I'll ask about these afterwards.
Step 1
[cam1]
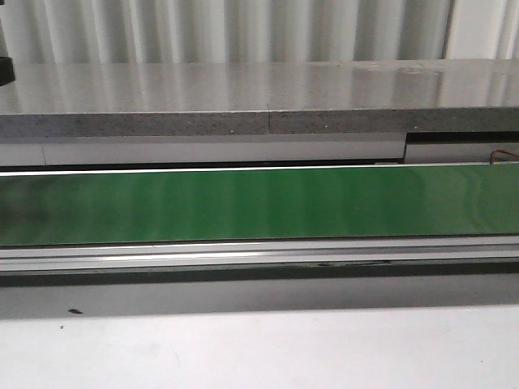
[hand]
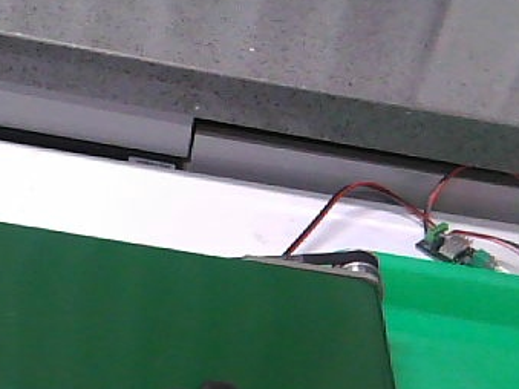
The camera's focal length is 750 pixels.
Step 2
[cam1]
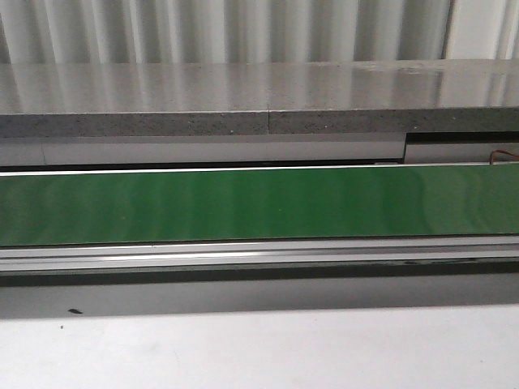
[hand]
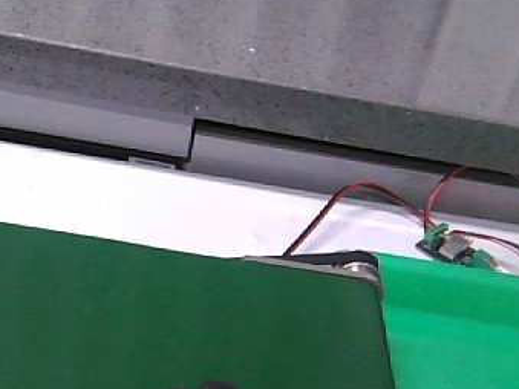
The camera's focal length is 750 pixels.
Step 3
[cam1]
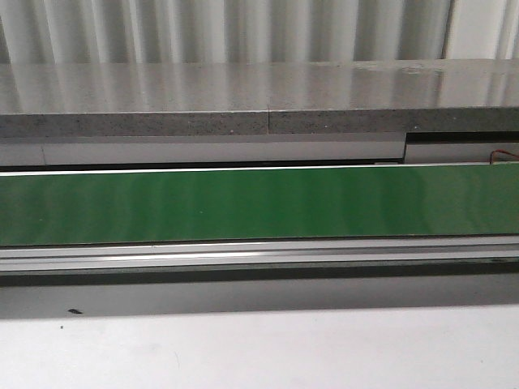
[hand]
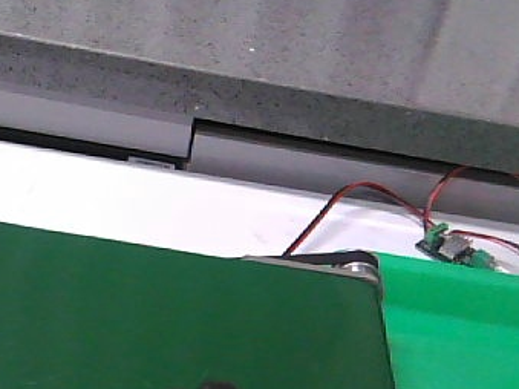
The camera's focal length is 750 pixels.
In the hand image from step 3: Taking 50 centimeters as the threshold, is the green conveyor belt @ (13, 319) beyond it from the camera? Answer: no
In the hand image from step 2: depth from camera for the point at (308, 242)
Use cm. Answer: Maybe 54.8 centimeters.
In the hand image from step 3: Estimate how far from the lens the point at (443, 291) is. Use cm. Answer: I'd estimate 49.8 centimeters.
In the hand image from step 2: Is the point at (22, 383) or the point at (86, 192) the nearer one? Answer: The point at (22, 383) is closer.
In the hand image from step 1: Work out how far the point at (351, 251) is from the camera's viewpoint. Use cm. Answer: Approximately 43.7 centimeters.
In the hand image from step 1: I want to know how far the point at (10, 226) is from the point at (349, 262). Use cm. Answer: I get 18.8 centimeters.
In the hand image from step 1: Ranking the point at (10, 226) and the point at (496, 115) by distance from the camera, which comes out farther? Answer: My answer is the point at (496, 115).
